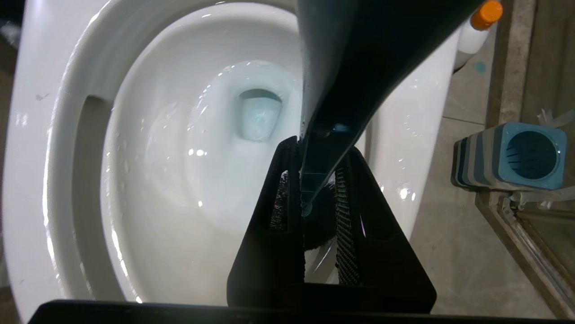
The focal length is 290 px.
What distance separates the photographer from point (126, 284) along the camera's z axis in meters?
0.30

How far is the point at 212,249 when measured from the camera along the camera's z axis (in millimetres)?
372

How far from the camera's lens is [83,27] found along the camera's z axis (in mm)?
263

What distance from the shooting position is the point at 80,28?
10.36 inches

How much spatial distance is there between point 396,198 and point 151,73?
300 millimetres

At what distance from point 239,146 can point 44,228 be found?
247 millimetres

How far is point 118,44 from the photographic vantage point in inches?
11.37

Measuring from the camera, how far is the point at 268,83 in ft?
1.40

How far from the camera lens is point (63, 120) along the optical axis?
10.30 inches

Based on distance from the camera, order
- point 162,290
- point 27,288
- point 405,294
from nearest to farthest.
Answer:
point 405,294
point 27,288
point 162,290

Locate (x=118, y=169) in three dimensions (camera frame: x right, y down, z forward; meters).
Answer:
(-0.196, 0.010, 0.328)

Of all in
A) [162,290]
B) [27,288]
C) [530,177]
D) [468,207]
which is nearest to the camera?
[27,288]

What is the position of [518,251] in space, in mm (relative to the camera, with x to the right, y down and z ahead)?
(473, 189, 592)

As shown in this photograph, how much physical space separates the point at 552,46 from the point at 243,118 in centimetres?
65.6

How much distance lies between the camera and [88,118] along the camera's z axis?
28.9cm

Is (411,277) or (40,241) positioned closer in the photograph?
(411,277)

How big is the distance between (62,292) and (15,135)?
145 millimetres

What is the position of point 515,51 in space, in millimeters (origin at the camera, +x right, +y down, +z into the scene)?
(463, -224, 589)

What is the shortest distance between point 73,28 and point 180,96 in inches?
5.12

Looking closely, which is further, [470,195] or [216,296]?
[470,195]

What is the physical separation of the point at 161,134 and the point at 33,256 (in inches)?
7.09

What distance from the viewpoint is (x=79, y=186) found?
0.28 meters

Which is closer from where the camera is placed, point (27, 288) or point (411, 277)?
point (411, 277)
